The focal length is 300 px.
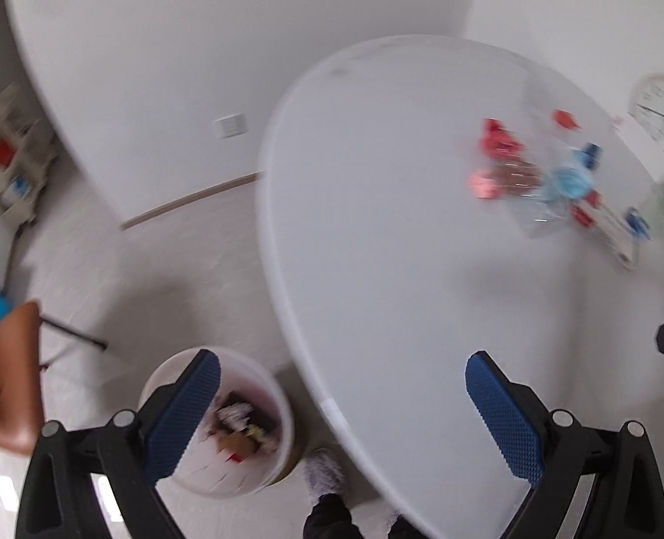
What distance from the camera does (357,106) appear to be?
0.397 metres

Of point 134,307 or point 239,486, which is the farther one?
point 134,307

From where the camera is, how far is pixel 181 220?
121.7cm

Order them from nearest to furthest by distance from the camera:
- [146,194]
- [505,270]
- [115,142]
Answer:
[505,270], [115,142], [146,194]

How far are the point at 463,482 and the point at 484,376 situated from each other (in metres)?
0.165

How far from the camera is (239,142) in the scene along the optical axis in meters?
1.124

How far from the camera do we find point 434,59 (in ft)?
1.712

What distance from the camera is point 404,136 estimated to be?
36.6 cm

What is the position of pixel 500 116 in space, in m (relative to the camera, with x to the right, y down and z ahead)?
(0.291, -0.270, 0.421)

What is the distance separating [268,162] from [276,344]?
2.472 ft

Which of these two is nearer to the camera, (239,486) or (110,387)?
(239,486)

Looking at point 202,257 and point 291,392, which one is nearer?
point 291,392

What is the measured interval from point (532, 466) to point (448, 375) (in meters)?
0.177

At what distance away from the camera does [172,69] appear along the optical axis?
72.9 cm

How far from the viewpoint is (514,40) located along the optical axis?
728 millimetres

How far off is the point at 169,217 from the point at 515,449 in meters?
1.430

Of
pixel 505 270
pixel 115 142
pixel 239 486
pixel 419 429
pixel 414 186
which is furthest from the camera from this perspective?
pixel 115 142

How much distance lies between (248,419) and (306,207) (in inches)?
19.50

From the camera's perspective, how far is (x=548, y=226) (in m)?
0.303

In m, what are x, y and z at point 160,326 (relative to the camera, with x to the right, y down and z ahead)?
(-0.640, 0.208, 0.987)

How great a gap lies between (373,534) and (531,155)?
1067 mm

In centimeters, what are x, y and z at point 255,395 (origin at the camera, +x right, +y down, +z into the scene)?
(-16.4, 26.8, 59.3)

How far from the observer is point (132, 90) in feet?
2.350
